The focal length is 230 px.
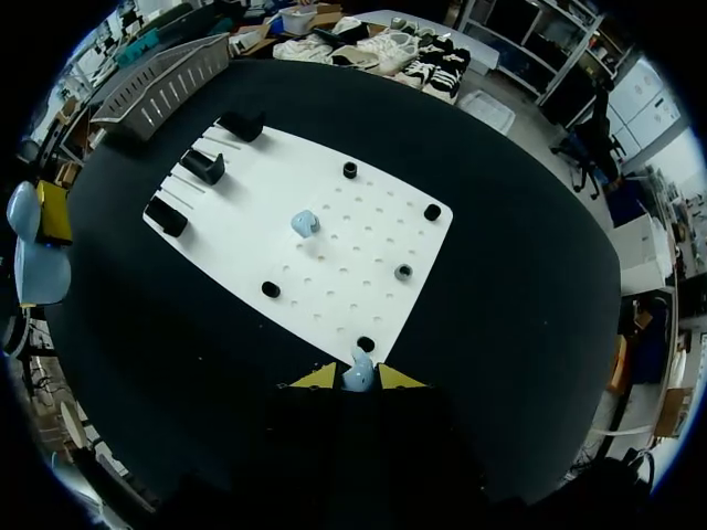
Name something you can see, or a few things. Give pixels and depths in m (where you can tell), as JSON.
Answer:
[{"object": "case", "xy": [40, 273]}, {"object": "loose earbud", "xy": [305, 223], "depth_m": 0.149}, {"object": "board", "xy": [231, 225], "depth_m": 0.179}]

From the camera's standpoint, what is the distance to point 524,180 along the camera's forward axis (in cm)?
22.7

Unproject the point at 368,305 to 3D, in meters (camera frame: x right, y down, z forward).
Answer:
(0.008, 0.021, 0.175)

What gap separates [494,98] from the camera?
98.0cm

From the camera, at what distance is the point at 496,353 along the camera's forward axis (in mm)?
181

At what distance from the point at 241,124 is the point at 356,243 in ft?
0.56

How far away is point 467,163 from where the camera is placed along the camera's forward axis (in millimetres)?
221

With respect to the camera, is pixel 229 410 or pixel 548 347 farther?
pixel 548 347

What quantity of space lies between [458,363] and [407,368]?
47 millimetres

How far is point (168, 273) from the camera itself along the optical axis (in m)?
0.17

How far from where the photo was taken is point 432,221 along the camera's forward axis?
0.19 m

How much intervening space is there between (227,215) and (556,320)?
361 millimetres

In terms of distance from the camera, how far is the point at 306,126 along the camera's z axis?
216 mm

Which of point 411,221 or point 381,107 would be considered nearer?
point 411,221

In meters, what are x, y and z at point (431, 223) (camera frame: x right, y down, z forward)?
(0.063, -0.047, 0.191)

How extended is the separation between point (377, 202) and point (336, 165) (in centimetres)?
5.4

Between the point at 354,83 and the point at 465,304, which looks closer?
the point at 465,304

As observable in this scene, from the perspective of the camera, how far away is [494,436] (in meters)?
0.17
